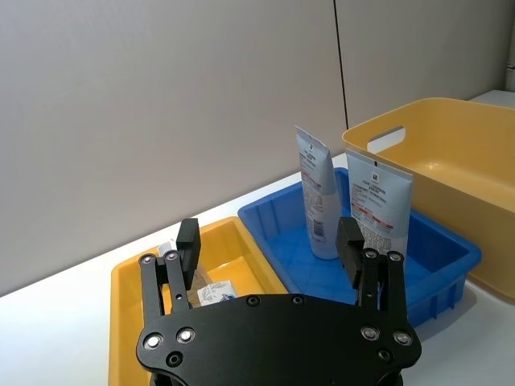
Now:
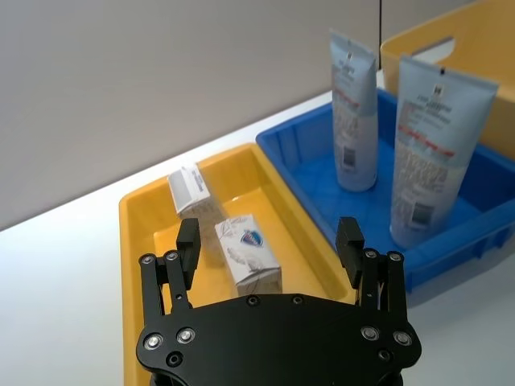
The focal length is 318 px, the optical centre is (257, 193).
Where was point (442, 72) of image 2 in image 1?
[375, 164]
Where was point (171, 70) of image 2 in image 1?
[165, 153]
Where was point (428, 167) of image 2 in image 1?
[376, 238]
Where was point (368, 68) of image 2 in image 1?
[325, 158]
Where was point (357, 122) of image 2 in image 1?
[321, 199]
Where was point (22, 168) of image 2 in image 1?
[21, 239]
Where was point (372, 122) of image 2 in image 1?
[334, 199]
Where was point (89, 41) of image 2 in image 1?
[97, 130]
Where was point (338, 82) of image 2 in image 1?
[304, 166]
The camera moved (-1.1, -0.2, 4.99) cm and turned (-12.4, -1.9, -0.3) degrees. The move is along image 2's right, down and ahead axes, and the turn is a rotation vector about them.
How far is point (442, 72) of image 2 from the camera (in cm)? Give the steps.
Match in image 1: (375, 164)
Lens distortion: small
With the camera's turn undone = (375, 164) rotated by (12.4, 1.9, 0.3) degrees = (393, 92)
Disparity in x = 393 − 442 = -49 px
Pixels from centre = 393 − 257 = 136 px
Depth = (focal length × move right − pixels from centre × move ahead) ÷ disparity = (318 × (-1.1) − 136 × 4.99) ÷ (-49) = (-349.8 − 678.64) ÷ (-49) = -1028.44 ÷ (-49) = 21.0 cm
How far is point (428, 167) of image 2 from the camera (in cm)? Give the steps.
Match in image 1: (376, 238)
Lens distortion: small
With the camera's turn undone = (376, 238) rotated by (12.4, 1.9, 0.3) degrees = (387, 170)
Disparity in x = 387 − 428 = -41 px
Pixels from centre = 387 − 257 = 130 px
Depth = (focal length × move right − pixels from centre × move ahead) ÷ disparity = (318 × (-1.1) − 130 × 4.99) ÷ (-41) = (-349.8 − 648.7) ÷ (-41) = -998.5 ÷ (-41) = 24.4 cm
